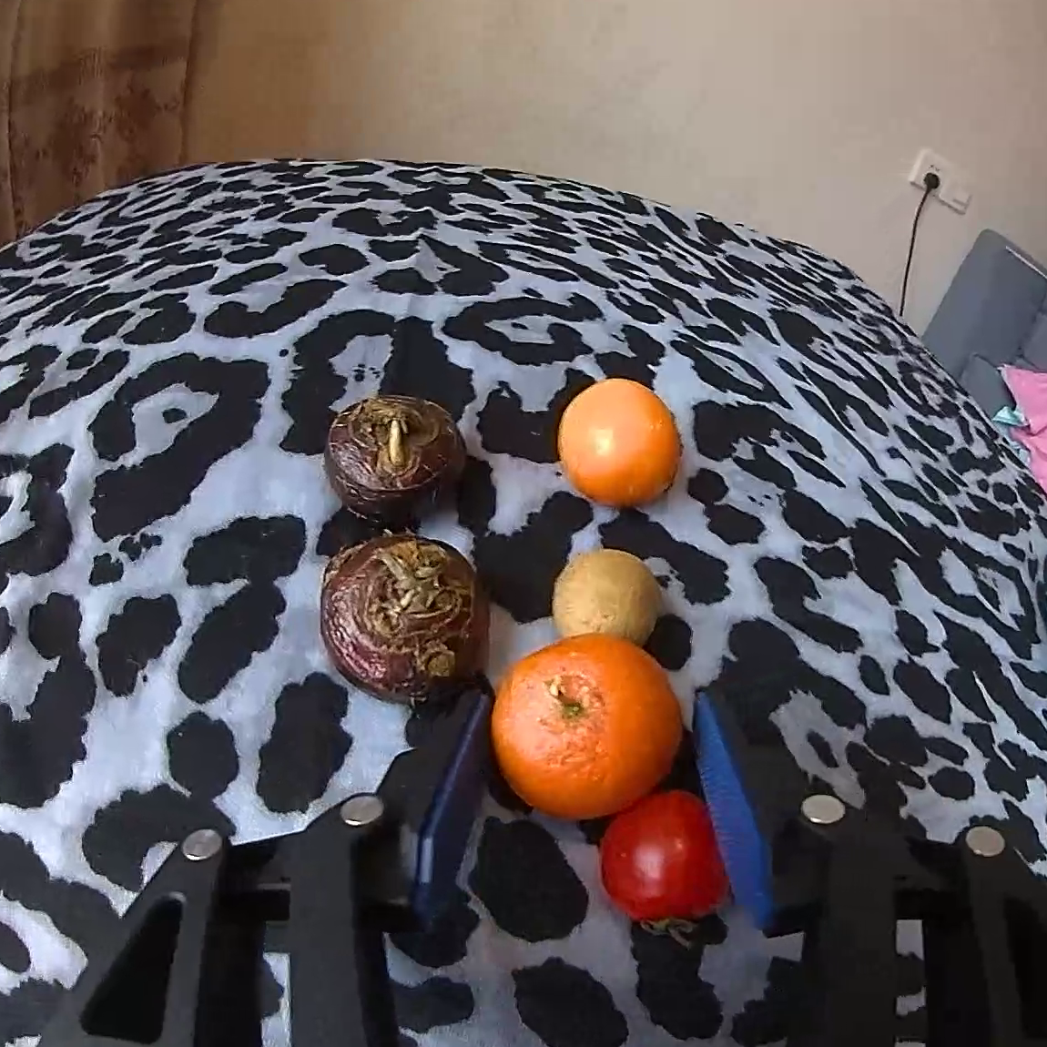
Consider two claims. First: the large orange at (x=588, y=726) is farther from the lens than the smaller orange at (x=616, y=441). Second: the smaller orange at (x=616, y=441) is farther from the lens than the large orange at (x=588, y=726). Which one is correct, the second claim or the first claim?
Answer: The second claim
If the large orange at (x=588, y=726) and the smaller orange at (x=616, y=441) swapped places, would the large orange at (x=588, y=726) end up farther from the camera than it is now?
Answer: Yes
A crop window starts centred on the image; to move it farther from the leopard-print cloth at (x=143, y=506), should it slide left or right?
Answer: Right
